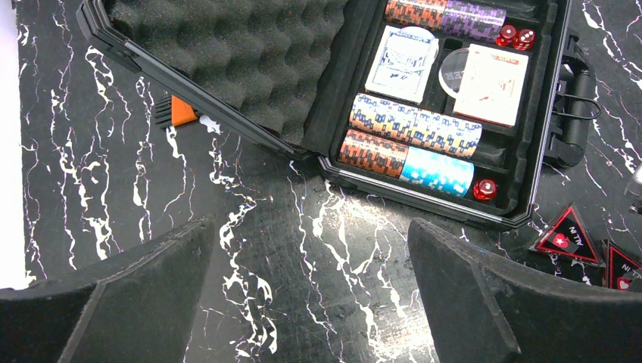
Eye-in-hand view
<question>find the forward offset of the grey egg-crate foam lid from the fingertips along the gripper's pointing direction
In centimeters, please.</question>
<answer>The grey egg-crate foam lid: 20 centimeters.</answer>
<question>fingers to the black hard plastic case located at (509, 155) how far
In centimeters, please.</question>
<answer>Distance is 30 centimeters.</answer>
<question>In the left-right direction, how far is the grey egg-crate foam lid from the fingers? In centimeters, please.</question>
<answer>About 6 centimeters to the left, I think.</answer>
